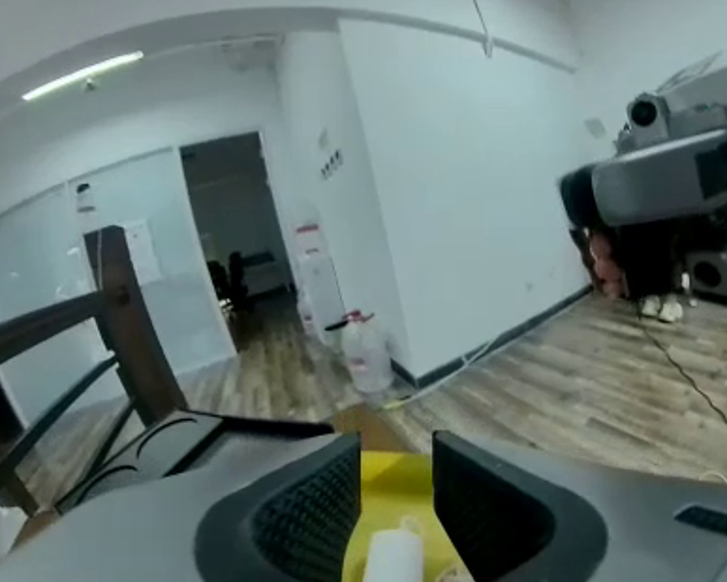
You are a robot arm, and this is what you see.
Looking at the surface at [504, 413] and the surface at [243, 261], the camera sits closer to the surface at [504, 413].
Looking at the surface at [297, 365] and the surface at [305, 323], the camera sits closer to the surface at [297, 365].
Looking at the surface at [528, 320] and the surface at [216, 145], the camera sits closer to the surface at [528, 320].
